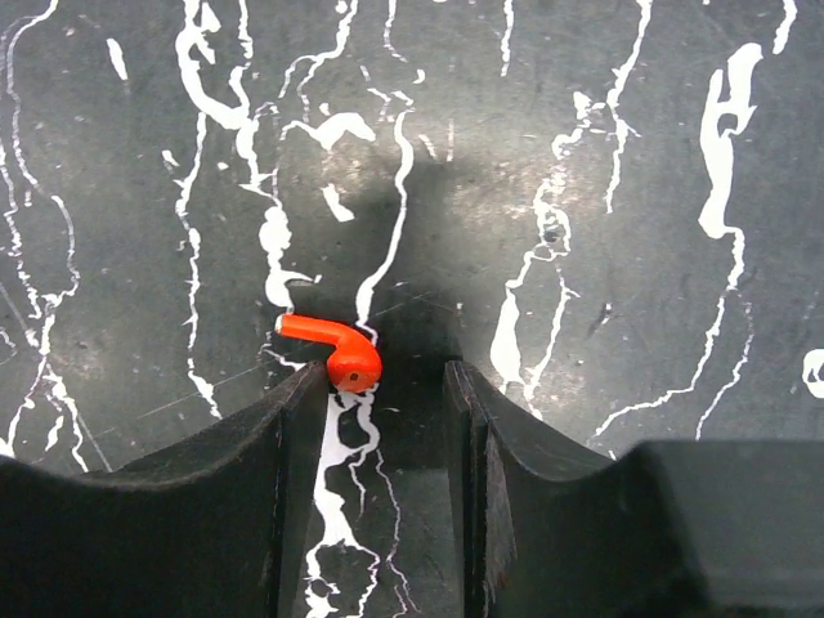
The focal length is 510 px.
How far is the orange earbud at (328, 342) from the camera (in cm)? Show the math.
Physical size ≈ 2.9 cm
Edges: (300, 316), (373, 383)
Size in the image = √((373 - 300)² + (383 - 316)²) = 99 px
Distance = focal length × physical size / size in the image = 510 × 2.9 / 99 = 14.9 cm
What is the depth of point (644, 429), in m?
0.160
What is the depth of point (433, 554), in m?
0.167
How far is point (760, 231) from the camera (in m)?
0.148
